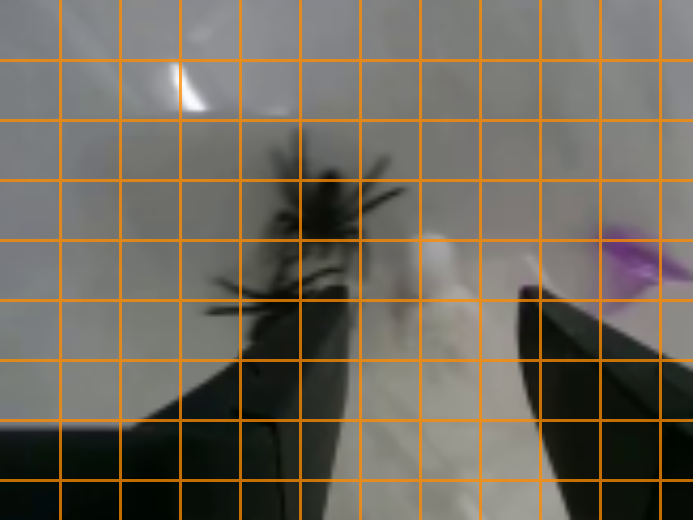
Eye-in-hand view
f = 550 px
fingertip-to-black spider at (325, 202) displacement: Left: 1 inch, up: 1 inch and forward: 1 inch
